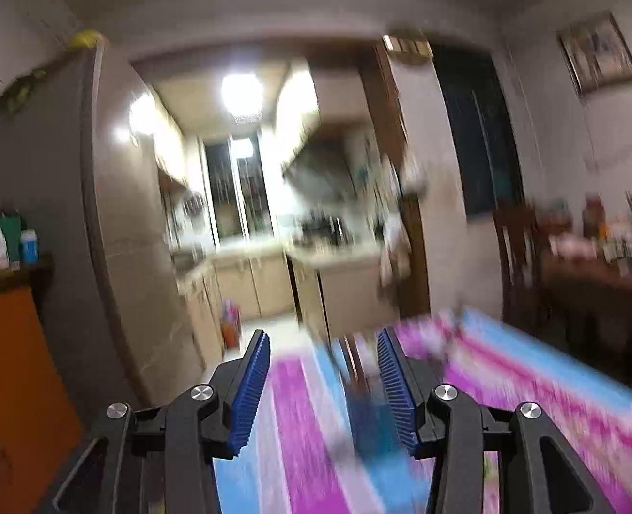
[request] distance camera the striped tablecloth @ (540, 393)
(Unit: cm) Format: JSON
[reply] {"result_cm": 39}
[request] From this vantage point, how far off is the chair @ (517, 262), in cm? Format: JSON
[reply] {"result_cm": 180}
[request] Please report the distance between the lens and the blurred bluish utensil holder @ (365, 411). (Unit: cm) Format: JSON
[reply] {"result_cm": 35}
[request] If you stretched a string from pixel (327, 16) straight to the striped tablecloth @ (540, 393), how long would it be, in cm? Format: JSON
[reply] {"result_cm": 201}
[request] Measure the straight-line distance from the chair @ (517, 262) to the blurred bluish utensil holder @ (365, 411). (Unit: cm) Format: JSON
[reply] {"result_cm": 201}
[request] In this photo, does pixel (251, 450) lie less than 23 centimetres from the point the shot was taken from? Format: JSON
[reply] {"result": false}
[request] Work out how far pixel (544, 373) is from the camera's viewpoint. (Unit: cm) Format: JSON
[reply] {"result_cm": 44}
